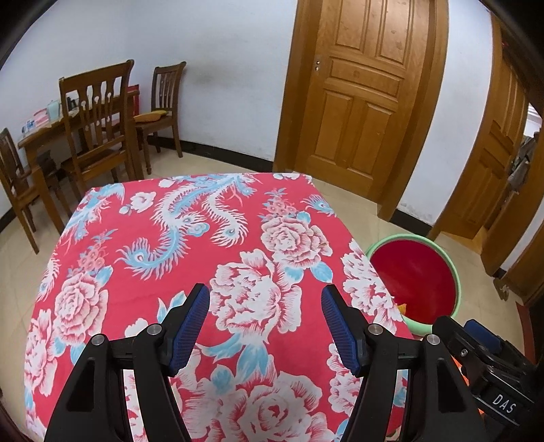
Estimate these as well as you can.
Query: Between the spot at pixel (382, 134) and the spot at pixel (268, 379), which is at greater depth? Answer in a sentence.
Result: Depth comparison of the spot at pixel (382, 134) and the spot at pixel (268, 379): the farther is the spot at pixel (382, 134).
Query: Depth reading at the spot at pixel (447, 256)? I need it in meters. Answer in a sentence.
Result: The distance from the camera to the spot at pixel (447, 256) is 0.348 m.
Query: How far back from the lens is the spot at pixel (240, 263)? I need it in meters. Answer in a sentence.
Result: Looking through the camera, the spot at pixel (240, 263) is about 0.292 m away.
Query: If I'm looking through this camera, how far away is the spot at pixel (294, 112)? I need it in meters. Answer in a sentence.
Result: The estimated depth of the spot at pixel (294, 112) from the camera is 1.299 m.
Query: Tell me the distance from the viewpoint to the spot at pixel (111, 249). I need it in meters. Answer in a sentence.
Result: Measured from the camera, the spot at pixel (111, 249) is 0.272 m away.
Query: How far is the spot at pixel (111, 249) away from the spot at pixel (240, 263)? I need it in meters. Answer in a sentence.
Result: From the spot at pixel (111, 249) to the spot at pixel (240, 263) it is 0.216 m.
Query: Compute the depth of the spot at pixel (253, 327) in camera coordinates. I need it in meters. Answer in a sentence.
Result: By my estimate, the spot at pixel (253, 327) is 0.224 m from the camera.
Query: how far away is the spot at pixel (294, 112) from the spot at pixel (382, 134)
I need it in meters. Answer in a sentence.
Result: A string stretched from the spot at pixel (382, 134) to the spot at pixel (294, 112) would measure 0.662 m.
